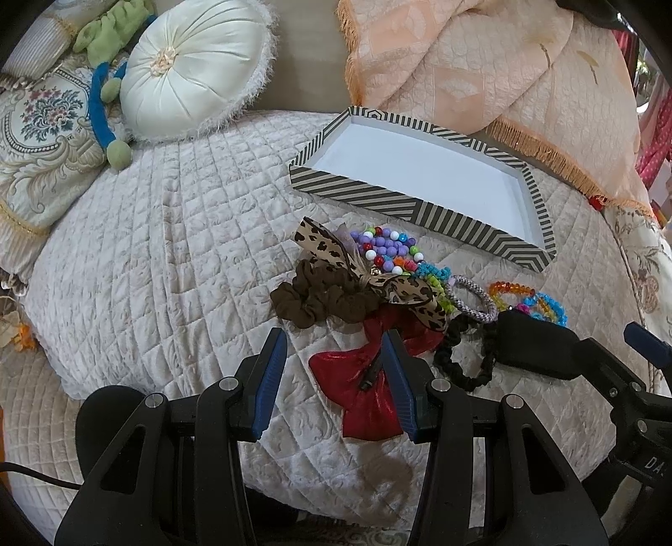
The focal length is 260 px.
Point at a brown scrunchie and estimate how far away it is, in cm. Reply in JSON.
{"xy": [323, 290], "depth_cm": 19.6}
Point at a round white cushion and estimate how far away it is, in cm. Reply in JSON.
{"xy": [169, 90], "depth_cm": 32.1}
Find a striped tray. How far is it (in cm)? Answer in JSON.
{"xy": [444, 220], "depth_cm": 25.0}
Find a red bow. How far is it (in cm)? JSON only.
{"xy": [369, 418], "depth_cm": 14.9}
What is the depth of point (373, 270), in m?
0.218
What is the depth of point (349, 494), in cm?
13.3
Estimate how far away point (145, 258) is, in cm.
23.9
